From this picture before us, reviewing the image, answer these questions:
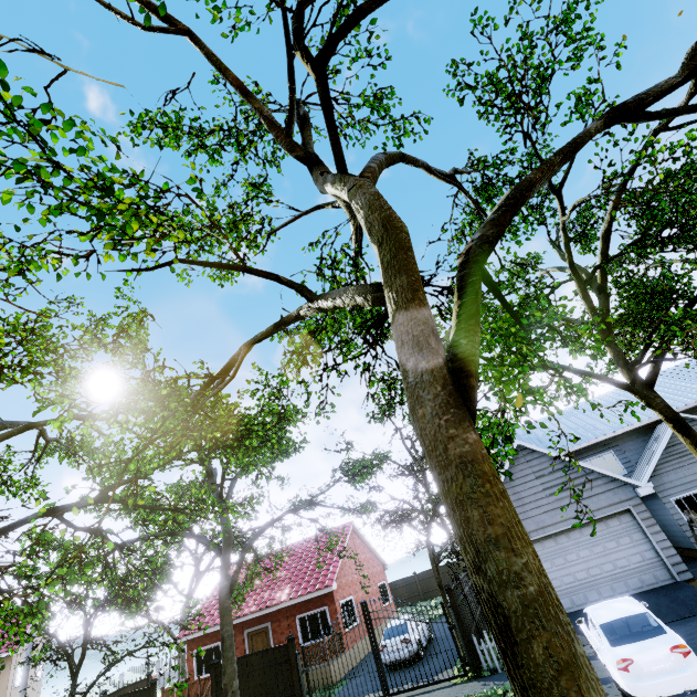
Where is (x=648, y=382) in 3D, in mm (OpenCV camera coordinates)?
(9374, 1060, 10976)

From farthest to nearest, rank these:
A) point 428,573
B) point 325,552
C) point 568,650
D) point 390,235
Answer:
point 428,573 → point 325,552 → point 390,235 → point 568,650

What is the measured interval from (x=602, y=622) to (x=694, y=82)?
14175 millimetres

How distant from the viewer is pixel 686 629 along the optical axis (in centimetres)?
1008

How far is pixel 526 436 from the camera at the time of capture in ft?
83.2

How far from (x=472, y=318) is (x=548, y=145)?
11.1 m

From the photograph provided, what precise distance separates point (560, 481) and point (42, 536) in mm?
16534

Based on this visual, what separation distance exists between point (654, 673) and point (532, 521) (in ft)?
23.7

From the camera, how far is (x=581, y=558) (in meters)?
13.5

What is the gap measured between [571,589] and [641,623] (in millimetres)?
4799

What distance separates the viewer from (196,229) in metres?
7.91

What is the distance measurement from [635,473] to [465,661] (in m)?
13.7

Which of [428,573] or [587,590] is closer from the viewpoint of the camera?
[587,590]

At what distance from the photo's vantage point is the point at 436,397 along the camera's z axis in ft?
8.97

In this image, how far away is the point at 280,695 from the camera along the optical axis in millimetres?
13542

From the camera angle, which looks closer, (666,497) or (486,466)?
(486,466)

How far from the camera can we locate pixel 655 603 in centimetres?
1156

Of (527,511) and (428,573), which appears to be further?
(428,573)

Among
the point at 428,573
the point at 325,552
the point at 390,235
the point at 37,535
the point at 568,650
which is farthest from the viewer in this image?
the point at 428,573

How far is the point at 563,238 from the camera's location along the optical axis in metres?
11.2

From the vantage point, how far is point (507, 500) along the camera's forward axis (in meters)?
2.39

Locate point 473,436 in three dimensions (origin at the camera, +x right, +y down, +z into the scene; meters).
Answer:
(0.91, 0.64, 2.58)

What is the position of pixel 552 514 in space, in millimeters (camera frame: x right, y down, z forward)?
(8275, 6695, 14258)
